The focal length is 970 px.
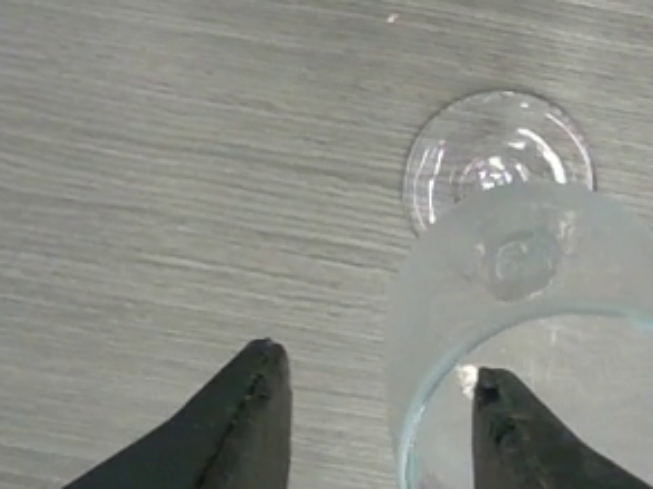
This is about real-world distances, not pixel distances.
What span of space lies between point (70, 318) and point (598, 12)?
0.22 m

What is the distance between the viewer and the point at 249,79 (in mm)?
339

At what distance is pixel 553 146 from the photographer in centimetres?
33.0

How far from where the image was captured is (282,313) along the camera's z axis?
1.172 feet

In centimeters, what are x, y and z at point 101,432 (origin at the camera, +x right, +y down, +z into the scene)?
(-8.6, 7.3, 37.8)

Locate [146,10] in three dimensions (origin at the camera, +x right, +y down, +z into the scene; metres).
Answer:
(-0.061, -0.080, 0.339)

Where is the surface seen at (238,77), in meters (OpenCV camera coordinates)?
(-0.030, -0.058, 0.340)

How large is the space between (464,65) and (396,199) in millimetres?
52

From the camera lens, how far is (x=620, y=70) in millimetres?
322

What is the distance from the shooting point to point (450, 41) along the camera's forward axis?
0.33 m

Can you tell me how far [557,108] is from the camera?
1.074 feet

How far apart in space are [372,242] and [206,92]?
0.08 meters

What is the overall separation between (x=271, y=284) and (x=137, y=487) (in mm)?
262

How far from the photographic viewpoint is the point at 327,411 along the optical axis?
36.4 centimetres

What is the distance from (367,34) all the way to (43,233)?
139 mm

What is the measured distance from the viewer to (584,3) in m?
0.32

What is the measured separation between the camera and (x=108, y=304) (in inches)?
14.38
